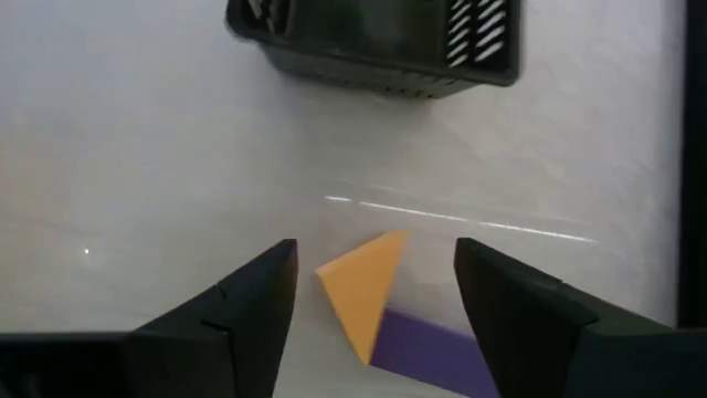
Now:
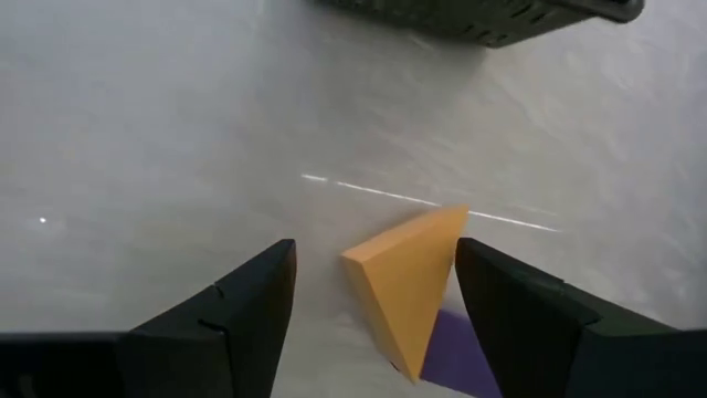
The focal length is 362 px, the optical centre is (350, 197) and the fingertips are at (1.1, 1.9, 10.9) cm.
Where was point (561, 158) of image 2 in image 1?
[502, 183]
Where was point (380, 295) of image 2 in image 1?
[337, 302]
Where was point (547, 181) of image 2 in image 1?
[490, 203]
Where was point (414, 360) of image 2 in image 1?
[363, 349]
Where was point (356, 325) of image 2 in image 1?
[327, 324]
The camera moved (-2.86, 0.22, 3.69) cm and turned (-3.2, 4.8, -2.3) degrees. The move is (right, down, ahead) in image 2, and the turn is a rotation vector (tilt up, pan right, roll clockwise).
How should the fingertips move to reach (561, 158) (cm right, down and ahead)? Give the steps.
In image 1: (502, 183)
Lens distortion: small
Corrected for the turn = (502, 183) rotated by (3.2, -4.8, 2.3) degrees = (469, 169)
Shift in x = 469 − 561 = -92 px
Pixels from centre = 469 − 350 = 119 px
Depth = (focal length × move right − pixels from centre × move ahead) / shift = (362 × (-2.86) − 119 × 3.69) / (-92) = (-1035.32 − 439.11) / (-92) = -1474.43 / (-92) = 16.0 cm
Right of the camera = (x − centre x) × depth / focal length = (561 − 350) × 16.0 / 362 = 9.3 cm
Down from the camera = (y − centre y) × depth / focal length = (158 − 197) × 16.0 / 362 = -1.7 cm
From the fingertips = (right, down, depth) − fingertips = (9.3, -1.7, 16.0) − (1.1, 1.9, 10.9) = (8.2, -3.6, 5.1) cm
Between the fingers? no
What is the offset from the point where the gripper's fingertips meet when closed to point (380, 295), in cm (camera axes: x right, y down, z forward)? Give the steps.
In image 1: (337, 302)
Lens distortion: small
Corrected for the turn = (337, 302) rotated by (3.2, -4.8, 2.3) degrees = (303, 280)
Shift in x = 303 − 380 = -77 px
Pixels from centre = 303 − 350 = -47 px
Depth = (focal length × move right − pixels from centre × move ahead) / shift = (362 × (-2.86) − (-47) × 3.69) / (-77) = (-1035.32 − (-173.43)) / (-77) = -861.89 / (-77) = 11.2 cm
Right of the camera = (x − centre x) × depth / focal length = (380 − 350) × 11.2 / 362 = 0.9 cm
Down from the camera = (y − centre y) × depth / focal length = (295 − 197) × 11.2 / 362 = 3.0 cm
From the fingertips = (right, down, depth) − fingertips = (0.9, 3.0, 11.2) − (1.1, 1.9, 10.9) = (-0.2, 1.1, 0.3) cm
Between the fingers? maybe
